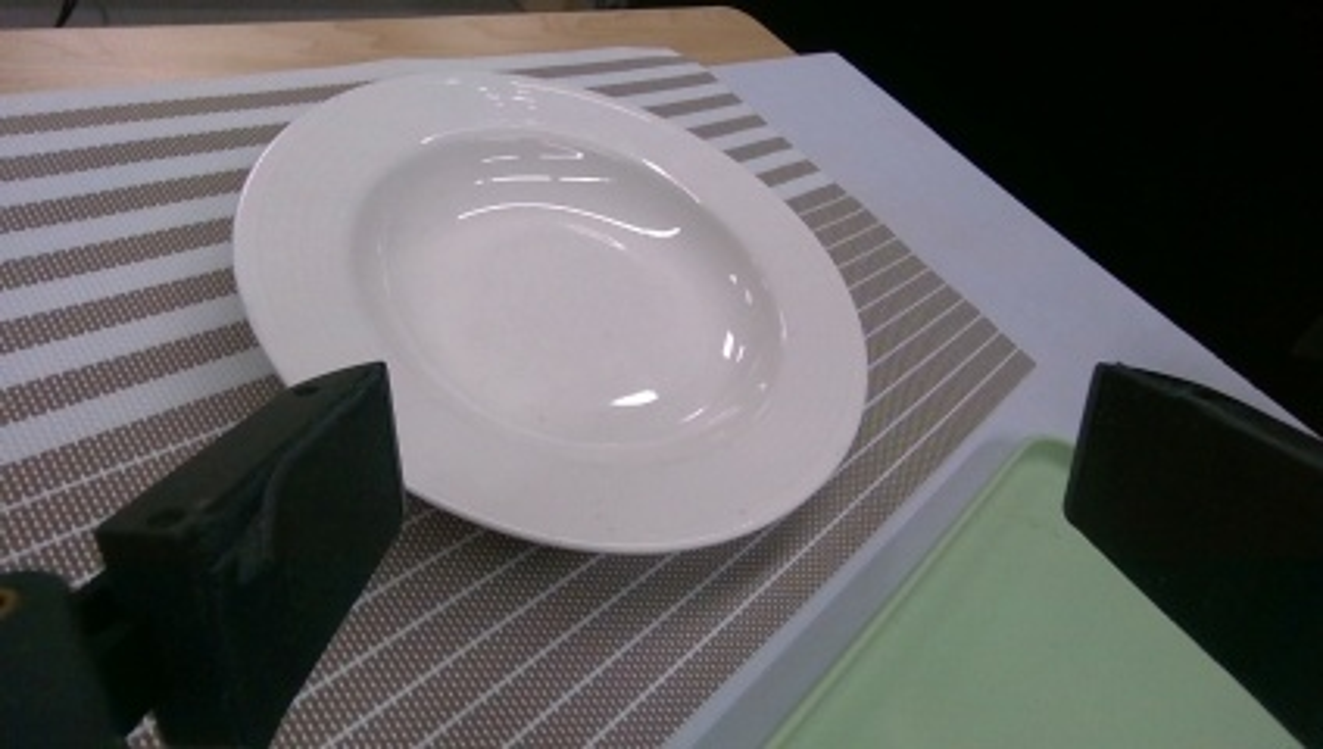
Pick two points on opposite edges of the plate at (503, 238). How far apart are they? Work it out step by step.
Actual size: about 20.2 cm
Edge pixels: (241, 197), (857, 428)
Apparent size = sqrt((857 - 241)^2 + (428 - 197)^2) = 658 px
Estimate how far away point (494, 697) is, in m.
0.171
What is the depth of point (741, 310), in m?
0.274
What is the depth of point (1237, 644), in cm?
7.3
